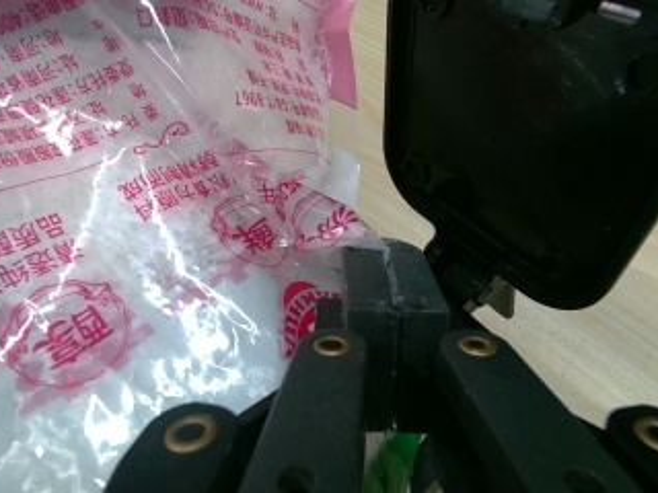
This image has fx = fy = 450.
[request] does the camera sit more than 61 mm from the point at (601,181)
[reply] Yes.
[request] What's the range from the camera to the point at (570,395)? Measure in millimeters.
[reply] 180 mm or so.
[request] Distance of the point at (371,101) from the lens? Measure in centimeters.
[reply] I'd say 31.3 cm.
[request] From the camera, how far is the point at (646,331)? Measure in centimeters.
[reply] About 18.5 cm from the camera.
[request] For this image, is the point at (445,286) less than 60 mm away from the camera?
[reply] No.
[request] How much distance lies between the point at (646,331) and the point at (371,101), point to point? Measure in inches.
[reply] Around 8.5 in, point to point.
